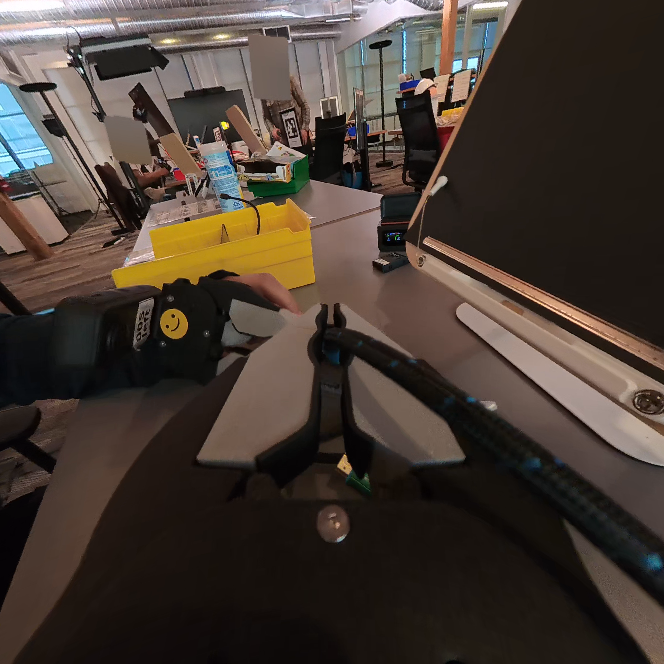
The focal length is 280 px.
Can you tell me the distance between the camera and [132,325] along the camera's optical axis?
0.643ft

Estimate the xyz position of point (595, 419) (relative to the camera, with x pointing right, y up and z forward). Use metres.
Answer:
(0.204, -0.067, 0.215)

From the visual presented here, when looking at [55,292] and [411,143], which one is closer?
[411,143]

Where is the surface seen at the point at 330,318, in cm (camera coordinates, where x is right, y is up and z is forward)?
(-0.2, 1.7, 36.2)

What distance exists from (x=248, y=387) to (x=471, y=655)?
0.069 m

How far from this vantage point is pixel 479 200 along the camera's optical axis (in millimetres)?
248

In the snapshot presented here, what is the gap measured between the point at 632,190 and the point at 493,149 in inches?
4.68

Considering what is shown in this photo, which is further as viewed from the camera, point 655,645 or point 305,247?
point 305,247

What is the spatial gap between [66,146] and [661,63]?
24.576 ft

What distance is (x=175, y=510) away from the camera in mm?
55

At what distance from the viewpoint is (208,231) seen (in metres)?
0.560

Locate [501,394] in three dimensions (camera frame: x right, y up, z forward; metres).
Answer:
(0.152, -0.056, 0.250)

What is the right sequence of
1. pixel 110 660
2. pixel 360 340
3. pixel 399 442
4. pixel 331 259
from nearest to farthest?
pixel 110 660 < pixel 399 442 < pixel 360 340 < pixel 331 259

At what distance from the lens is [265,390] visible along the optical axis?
8.3 centimetres

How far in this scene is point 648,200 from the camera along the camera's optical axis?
0.152 metres

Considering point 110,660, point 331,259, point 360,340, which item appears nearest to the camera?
point 110,660

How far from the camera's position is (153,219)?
3.879 feet

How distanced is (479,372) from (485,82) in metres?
0.274

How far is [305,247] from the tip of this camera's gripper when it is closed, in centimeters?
30.3

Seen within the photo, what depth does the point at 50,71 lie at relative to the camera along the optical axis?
474.7 cm

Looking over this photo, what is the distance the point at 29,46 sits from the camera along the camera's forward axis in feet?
14.745

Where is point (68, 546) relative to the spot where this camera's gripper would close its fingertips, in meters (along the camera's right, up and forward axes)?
(-0.192, -0.171, 0.051)

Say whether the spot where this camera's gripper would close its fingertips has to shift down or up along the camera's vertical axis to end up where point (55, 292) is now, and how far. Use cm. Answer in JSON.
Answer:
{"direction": "up", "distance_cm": 40.2}

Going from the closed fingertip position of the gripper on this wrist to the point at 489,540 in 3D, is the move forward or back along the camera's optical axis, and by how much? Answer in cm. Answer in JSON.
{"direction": "back", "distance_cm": 10.5}

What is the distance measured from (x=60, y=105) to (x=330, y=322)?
7608 mm

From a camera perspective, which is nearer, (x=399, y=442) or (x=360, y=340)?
(x=399, y=442)

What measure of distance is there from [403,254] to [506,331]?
0.857 feet
